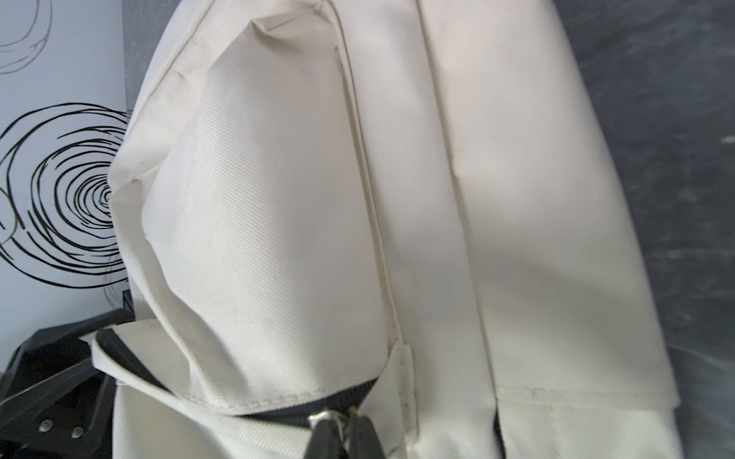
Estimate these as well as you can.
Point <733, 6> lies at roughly 103 millimetres from the camera.
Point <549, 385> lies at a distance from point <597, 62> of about 102 millimetres.
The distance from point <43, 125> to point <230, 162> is 634 millimetres.
